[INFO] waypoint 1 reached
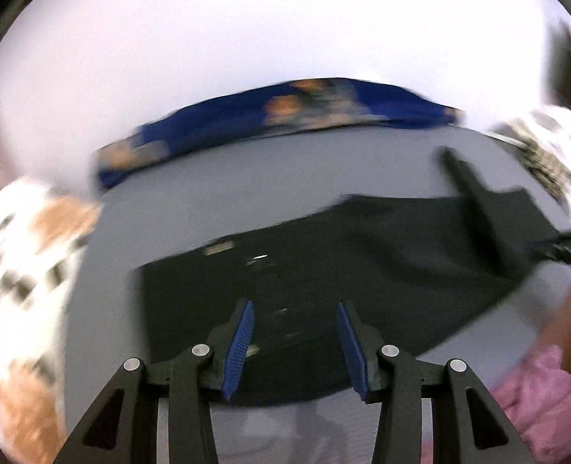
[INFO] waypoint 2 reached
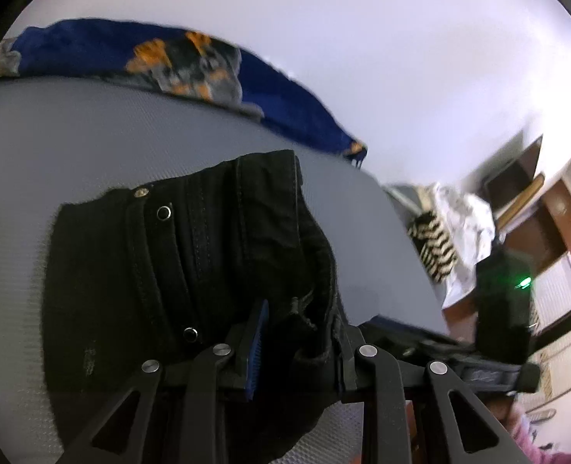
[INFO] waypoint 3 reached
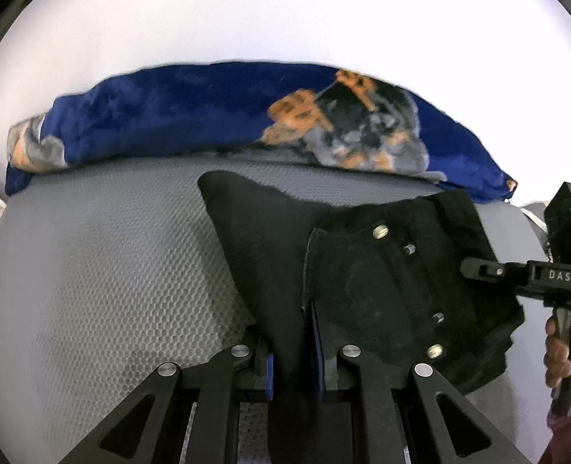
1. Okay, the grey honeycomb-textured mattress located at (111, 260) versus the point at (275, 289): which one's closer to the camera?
the point at (275, 289)
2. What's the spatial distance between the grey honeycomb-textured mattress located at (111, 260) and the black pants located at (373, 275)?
about 0.218m
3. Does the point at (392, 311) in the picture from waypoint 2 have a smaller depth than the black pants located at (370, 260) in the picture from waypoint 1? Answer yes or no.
no
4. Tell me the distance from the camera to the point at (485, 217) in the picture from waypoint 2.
about 1.087m
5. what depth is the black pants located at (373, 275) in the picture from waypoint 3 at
about 0.164m
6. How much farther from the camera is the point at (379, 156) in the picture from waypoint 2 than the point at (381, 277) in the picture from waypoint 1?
0.541m
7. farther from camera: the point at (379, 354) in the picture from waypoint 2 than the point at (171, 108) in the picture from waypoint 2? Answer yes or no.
no
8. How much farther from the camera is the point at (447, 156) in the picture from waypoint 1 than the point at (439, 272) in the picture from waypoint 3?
0.276m
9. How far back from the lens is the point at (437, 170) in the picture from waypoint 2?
about 0.928m
